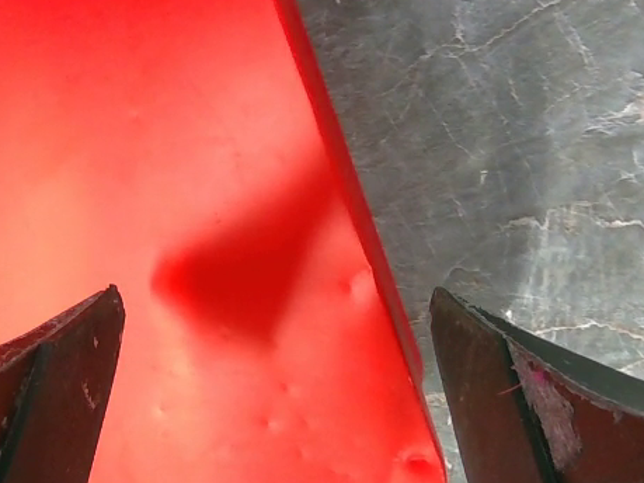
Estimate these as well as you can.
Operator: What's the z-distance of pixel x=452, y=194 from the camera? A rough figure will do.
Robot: roughly 8 inches
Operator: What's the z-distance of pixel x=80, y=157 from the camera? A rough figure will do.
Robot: roughly 6 inches
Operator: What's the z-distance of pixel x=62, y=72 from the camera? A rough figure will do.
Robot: roughly 6 inches
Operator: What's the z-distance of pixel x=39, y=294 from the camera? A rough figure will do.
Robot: roughly 6 inches
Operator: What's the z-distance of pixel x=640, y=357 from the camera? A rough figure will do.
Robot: roughly 8 inches
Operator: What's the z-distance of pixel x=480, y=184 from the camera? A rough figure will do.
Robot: roughly 8 inches
